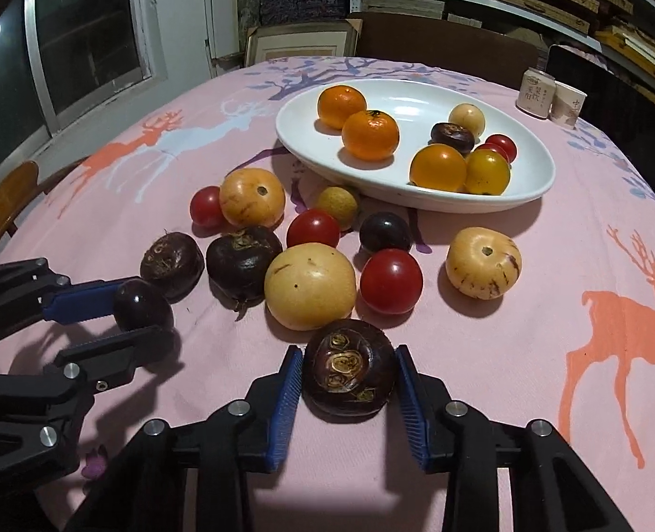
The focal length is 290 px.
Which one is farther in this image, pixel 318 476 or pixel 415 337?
pixel 415 337

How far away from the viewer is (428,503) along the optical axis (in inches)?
3.21

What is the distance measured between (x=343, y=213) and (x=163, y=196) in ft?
0.54

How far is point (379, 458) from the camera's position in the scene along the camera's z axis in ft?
0.32

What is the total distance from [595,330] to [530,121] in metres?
0.41

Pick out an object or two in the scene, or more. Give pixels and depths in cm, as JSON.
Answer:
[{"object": "white dish", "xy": [527, 194], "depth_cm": 15.2}, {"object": "red tomato", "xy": [391, 280], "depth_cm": 12.8}, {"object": "pale yellow fruit", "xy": [310, 287], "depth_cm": 12.0}]

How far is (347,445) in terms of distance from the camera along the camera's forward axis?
102 millimetres

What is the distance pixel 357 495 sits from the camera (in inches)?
3.43

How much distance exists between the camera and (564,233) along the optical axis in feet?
0.59

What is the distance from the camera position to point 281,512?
0.272 feet

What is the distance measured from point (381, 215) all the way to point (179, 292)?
120 mm

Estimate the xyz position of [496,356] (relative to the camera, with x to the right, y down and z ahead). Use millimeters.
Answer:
(83, 44, 122)

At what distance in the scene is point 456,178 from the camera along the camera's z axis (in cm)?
16.4

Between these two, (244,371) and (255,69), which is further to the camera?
(255,69)

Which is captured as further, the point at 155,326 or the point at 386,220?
the point at 386,220

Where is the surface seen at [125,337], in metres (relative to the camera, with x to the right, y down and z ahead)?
(-0.081, 0.027, 0.093)

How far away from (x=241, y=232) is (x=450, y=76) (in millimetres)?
593

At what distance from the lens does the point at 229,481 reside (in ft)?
0.16
